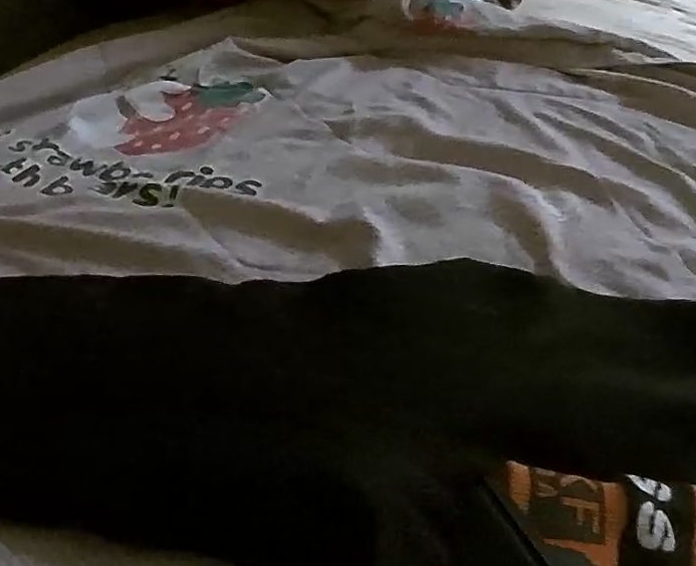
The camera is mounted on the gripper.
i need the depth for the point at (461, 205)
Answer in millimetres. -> Approx. 339 mm
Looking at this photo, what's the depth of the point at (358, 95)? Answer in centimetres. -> Approx. 43.7 cm
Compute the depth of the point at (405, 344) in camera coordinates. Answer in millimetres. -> Approx. 254 mm
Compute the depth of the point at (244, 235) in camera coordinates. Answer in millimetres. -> Approx. 317 mm
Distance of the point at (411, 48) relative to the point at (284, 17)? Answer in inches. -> Approx. 5.1 in
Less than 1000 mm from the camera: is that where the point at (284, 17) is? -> Yep
